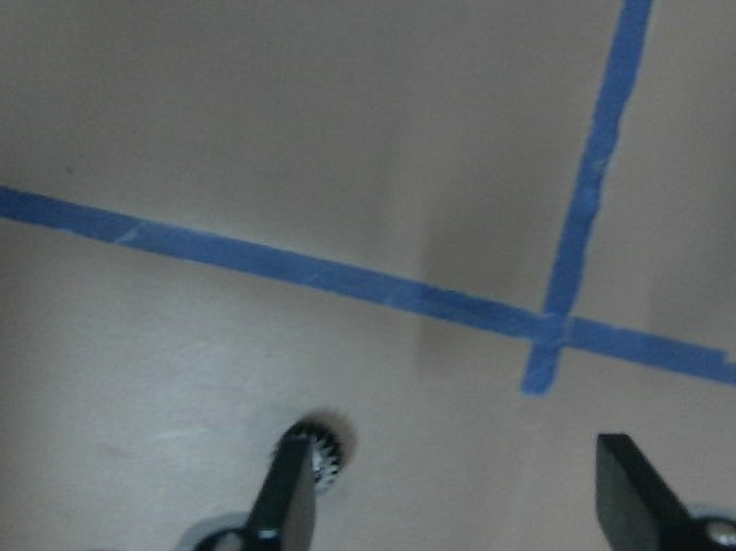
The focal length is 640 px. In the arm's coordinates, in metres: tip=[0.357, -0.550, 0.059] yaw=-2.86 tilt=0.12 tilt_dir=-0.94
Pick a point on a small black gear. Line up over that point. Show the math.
Small black gear: pixel (325, 442)
Where the gripper would land: (448, 404)
Error right in the picture: about -0.043 m
Error up in the picture: about -0.013 m
Picture right, in the arm's axes = (cos(yaw), sin(yaw)) = (cos(-2.86), sin(-2.86)) = (-0.961, -0.278)
Picture up, in the arm's axes = (-sin(yaw), cos(yaw)) = (0.278, -0.961)
Move = error right * picture right + error up * picture up = -0.043 * (-0.961, -0.278) + (-0.013) * (0.278, -0.961) = (0.038, 0.024) m
Goal = tip + move = (0.357, -0.550) + (0.038, 0.024) = (0.395, -0.526) m
Length of the move = sqrt(0.038^2 + 0.024^2) = 0.045 m
Lined up before moving (within 0.02 m)? 0.045 >= 0.02, so no
